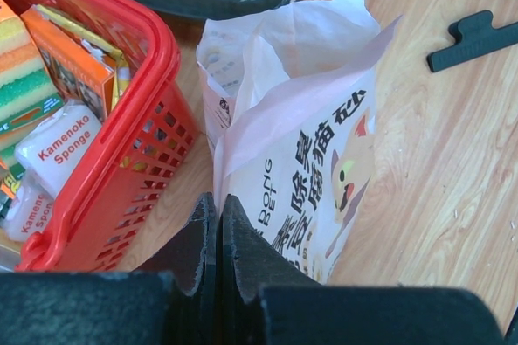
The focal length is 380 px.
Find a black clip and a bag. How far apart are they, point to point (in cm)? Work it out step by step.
Black clip: pixel (480, 38), depth ≈ 38.8 cm
Bag: pixel (277, 106), depth ≈ 16.3 cm
Difference across the image ≈ 26.4 cm
Depth difference = 38.8 − 16.3 = 22.5 cm
Straight-line distance = √(difference across the image² + depth difference²) = √(26.4² + 22.5²) = 34.7 cm
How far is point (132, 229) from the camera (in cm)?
40.5
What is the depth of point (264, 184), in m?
0.179
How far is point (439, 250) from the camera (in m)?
0.388
